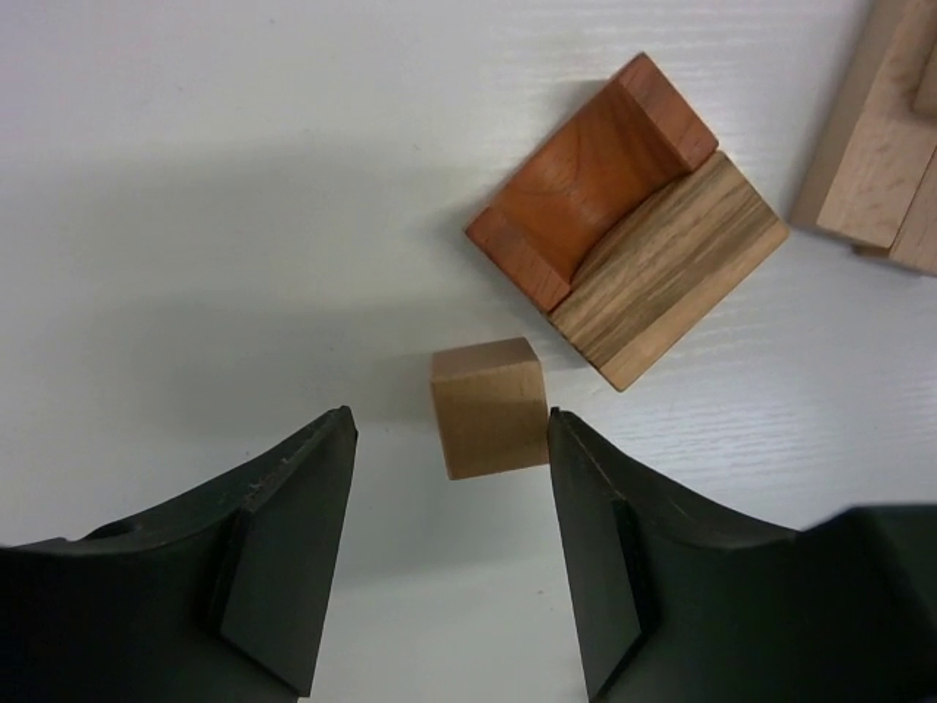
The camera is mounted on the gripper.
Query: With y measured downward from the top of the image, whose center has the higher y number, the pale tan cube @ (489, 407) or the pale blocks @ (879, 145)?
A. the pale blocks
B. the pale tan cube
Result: B. the pale tan cube
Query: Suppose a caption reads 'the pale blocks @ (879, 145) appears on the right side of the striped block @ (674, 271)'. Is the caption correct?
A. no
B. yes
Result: B. yes
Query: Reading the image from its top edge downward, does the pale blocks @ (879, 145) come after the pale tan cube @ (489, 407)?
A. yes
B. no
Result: B. no
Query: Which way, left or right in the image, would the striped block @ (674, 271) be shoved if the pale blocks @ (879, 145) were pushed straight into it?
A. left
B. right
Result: A. left
